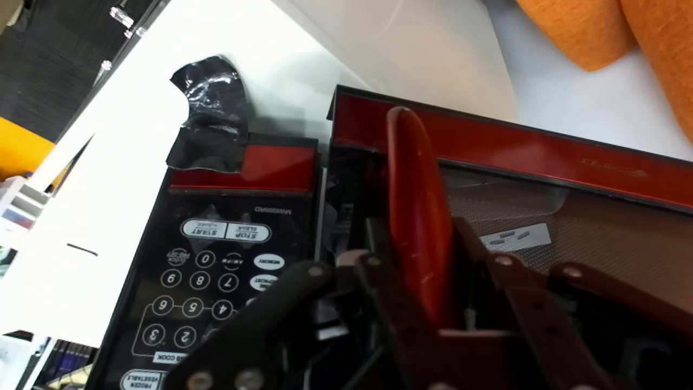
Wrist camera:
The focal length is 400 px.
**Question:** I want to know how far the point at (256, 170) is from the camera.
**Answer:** 27.9 cm

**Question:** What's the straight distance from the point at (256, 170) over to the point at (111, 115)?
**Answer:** 13.9 cm

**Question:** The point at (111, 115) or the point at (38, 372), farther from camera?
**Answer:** The point at (38, 372)

